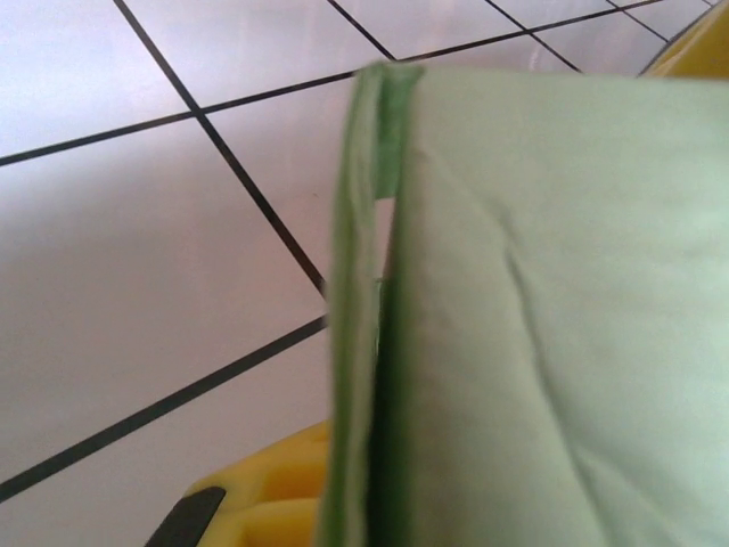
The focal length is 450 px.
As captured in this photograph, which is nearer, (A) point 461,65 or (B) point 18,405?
(B) point 18,405

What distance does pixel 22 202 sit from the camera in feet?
0.450

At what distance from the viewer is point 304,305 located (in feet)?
0.446

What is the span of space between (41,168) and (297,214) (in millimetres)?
84

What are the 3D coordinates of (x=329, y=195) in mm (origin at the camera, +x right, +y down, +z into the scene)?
(-12, -29, 161)

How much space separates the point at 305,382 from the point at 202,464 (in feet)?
0.106

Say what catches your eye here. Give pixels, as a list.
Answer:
- paper box [547,342]

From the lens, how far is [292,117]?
0.595ft

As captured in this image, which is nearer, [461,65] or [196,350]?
[196,350]

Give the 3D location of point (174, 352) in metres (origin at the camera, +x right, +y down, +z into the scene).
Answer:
(-0.050, 0.021, 0.121)

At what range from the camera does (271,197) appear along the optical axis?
0.514 ft

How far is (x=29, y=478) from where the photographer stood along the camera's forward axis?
9.9 cm

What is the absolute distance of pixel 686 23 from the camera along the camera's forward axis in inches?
12.32

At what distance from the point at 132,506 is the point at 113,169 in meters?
0.106

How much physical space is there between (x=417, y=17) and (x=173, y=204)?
18.0cm

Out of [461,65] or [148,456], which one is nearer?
[148,456]

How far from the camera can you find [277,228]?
0.150 m

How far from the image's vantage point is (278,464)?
71 millimetres
